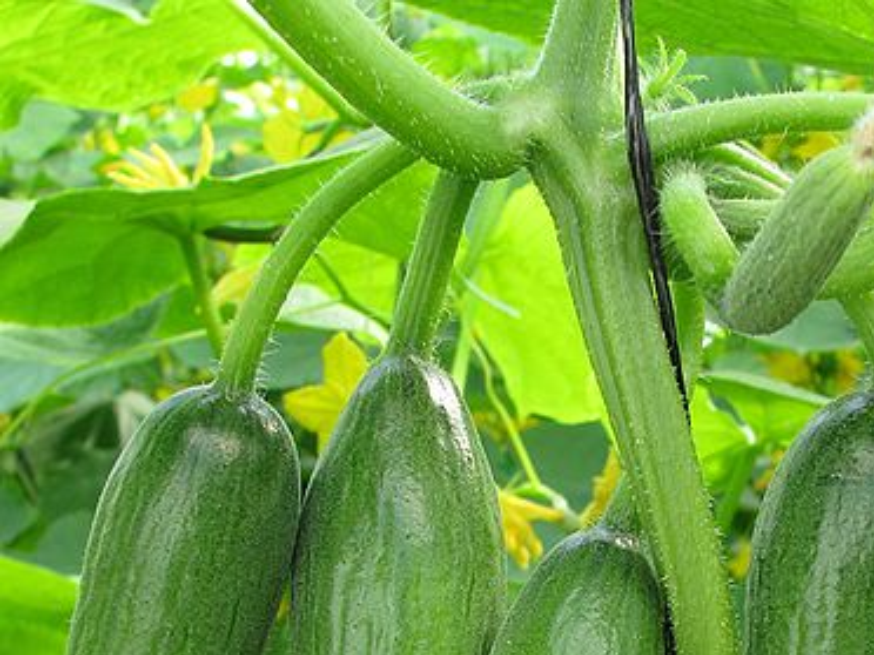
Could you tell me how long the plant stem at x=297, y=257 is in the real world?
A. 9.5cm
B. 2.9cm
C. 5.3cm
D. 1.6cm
C.
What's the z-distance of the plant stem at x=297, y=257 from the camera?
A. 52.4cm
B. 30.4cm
A.
